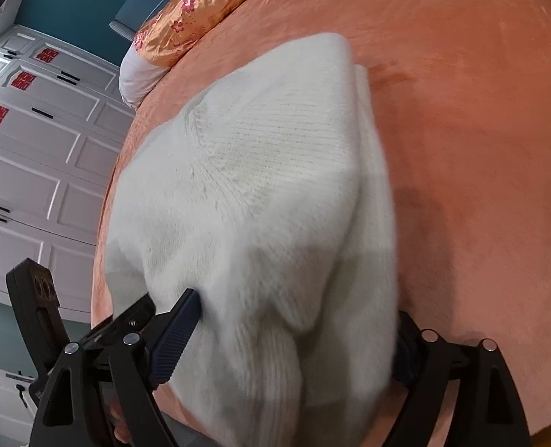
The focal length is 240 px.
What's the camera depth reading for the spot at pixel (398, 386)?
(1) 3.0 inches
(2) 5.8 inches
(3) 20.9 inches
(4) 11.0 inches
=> (1) 3.0 inches
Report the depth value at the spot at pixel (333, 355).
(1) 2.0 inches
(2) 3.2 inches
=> (2) 3.2 inches
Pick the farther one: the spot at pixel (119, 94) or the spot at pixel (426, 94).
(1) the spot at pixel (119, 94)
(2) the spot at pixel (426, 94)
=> (1) the spot at pixel (119, 94)
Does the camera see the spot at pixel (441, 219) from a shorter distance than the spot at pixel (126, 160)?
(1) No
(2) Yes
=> (2) Yes
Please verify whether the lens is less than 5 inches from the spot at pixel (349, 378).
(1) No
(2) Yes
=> (2) Yes
